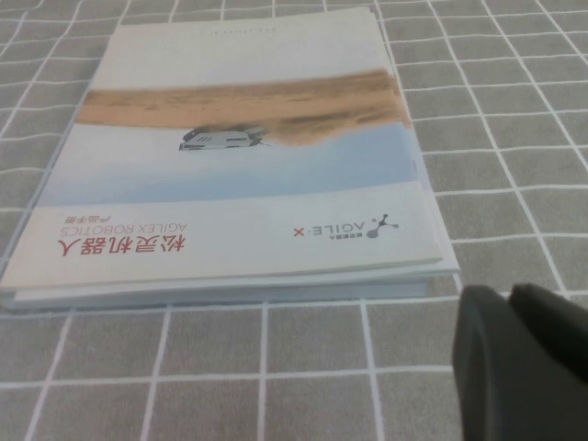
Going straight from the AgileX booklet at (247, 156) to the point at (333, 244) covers 9.1 cm.
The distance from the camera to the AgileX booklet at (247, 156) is 33.4 cm.
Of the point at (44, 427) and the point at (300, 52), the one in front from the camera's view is the point at (44, 427).
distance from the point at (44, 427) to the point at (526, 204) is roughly 26.6 cm
